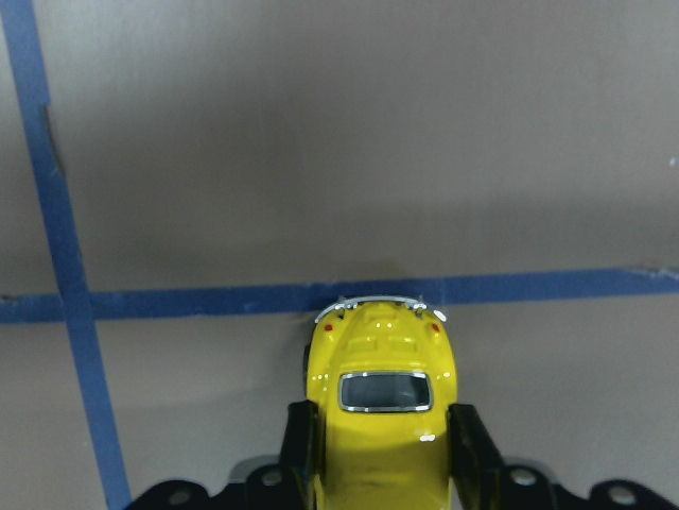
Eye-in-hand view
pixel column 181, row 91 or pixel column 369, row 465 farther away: pixel column 181, row 91
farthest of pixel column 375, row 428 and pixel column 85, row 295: pixel column 85, row 295
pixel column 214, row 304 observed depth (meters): 0.173
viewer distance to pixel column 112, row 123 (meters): 0.155
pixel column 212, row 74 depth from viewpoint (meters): 0.151
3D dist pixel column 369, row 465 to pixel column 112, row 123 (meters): 0.128
